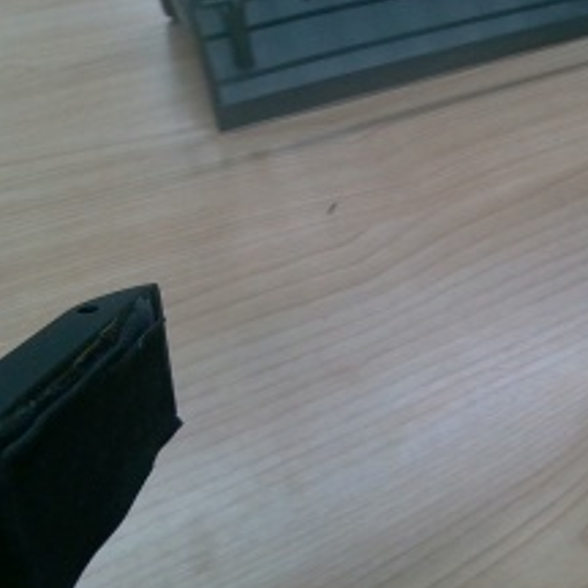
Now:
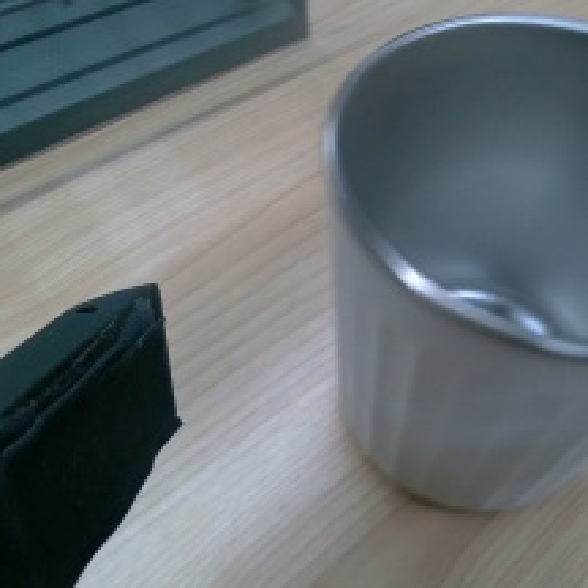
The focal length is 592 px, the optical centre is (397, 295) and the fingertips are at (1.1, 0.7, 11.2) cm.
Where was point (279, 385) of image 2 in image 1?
out of view
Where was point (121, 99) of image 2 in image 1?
[478, 51]
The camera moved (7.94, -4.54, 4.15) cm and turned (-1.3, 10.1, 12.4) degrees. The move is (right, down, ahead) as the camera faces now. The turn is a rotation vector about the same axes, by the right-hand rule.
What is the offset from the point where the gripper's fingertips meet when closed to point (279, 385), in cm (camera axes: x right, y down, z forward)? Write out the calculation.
Same point in image 1: out of view, so can't triangulate
Estimated depth ≈ 18.7 cm
Right of the camera = (x - centre x) × depth / focal length = (279 - 397) × 18.7 / 592 = -3.7 cm
Down from the camera = (y - centre y) × depth / focal length = (385 - 295) × 18.7 / 592 = 2.8 cm
From the fingertips = (right, down, depth) - fingertips = (-3.7, 2.8, 18.7) - (1.1, 0.7, 11.2) = (-4.8, 2.1, 7.5) cm
Would closing now pinch that exact spot? no
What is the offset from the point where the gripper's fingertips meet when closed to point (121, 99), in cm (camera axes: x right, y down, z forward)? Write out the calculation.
Same point in image 1: (478, 51)
Lens distortion: small
Without the rotation = (478, 51) rotated by (1.3, -10.1, -12.4) degrees = (318, 35)
Parallax in x = 318 - 121 = 197 px
Pixels from centre = 318 - 397 = -79 px
Depth = (focal length × move right - pixels from centre × move ahead) / parallax = (592 × 7.94 - (-79) × 4.15) / 197 = (4700.48 - (-327.85)) / 197 = 5028.33 / 197 = 25.5 cm
Right of the camera = (x - centre x) × depth / focal length = (121 - 397) × 25.5 / 592 = -11.9 cm
Down from the camera = (y - centre y) × depth / focal length = (99 - 295) × 25.5 / 592 = -8.4 cm
From the fingertips = (right, down, depth) - fingertips = (-11.9, -8.4, 25.5) - (1.1, 0.7, 11.2) = (-13.0, -9.1, 14.3) cm
Would closing now pinch that exact spot? no
